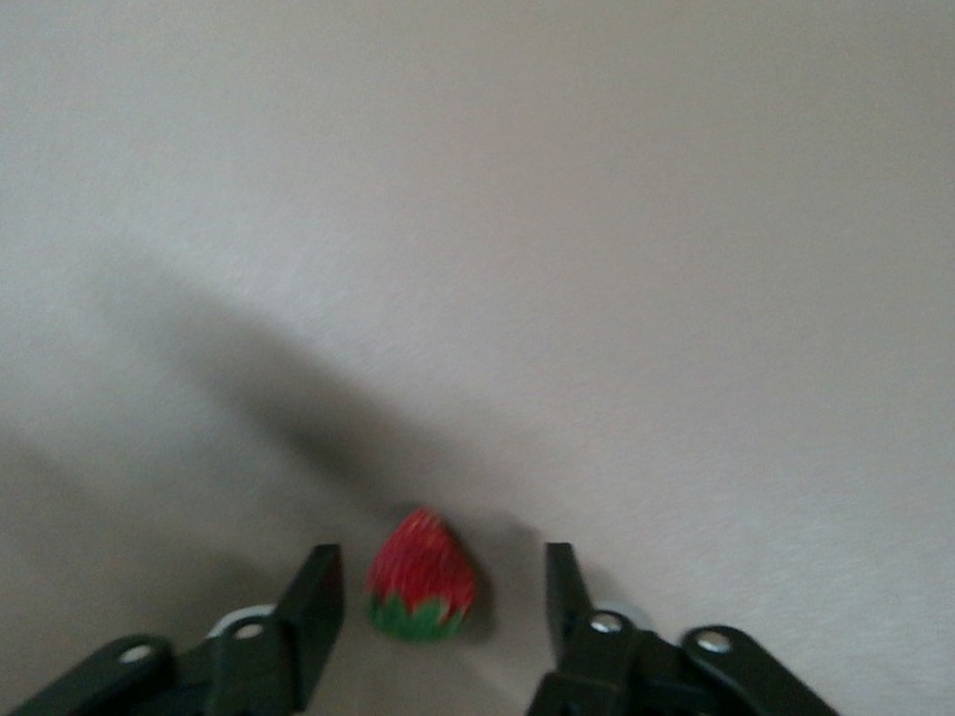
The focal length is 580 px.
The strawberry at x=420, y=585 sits 8 millimeters from the gripper's fingertips.
